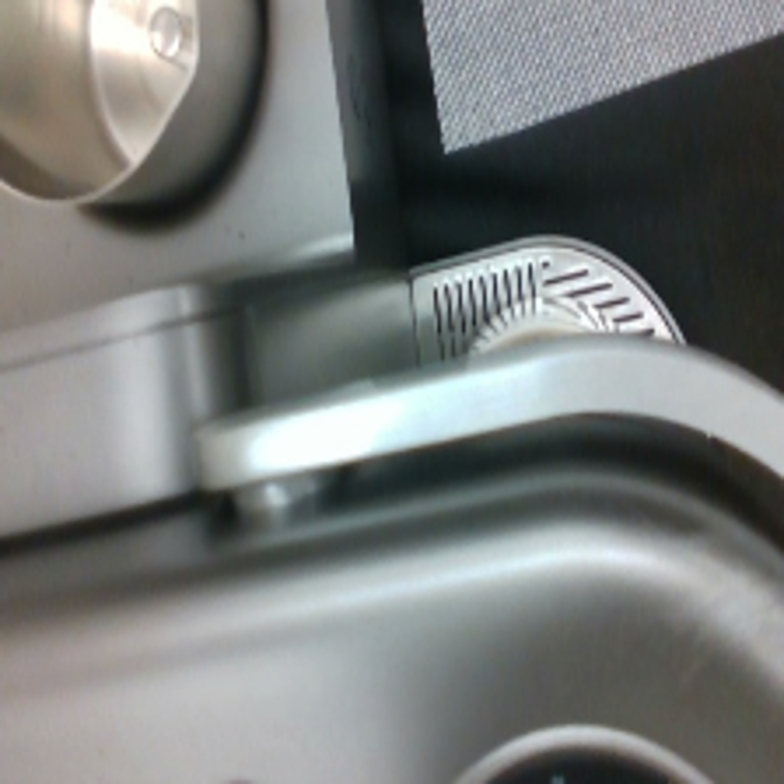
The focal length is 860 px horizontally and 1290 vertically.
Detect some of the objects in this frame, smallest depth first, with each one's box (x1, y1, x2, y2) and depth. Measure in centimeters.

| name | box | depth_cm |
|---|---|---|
| silver metal sink | [0, 416, 784, 784] | 12.5 |
| silver metal cup | [0, 0, 262, 203] | 35.2 |
| metal drain cover | [413, 238, 682, 364] | 40.1 |
| gray woven mat | [424, 0, 784, 154] | 41.8 |

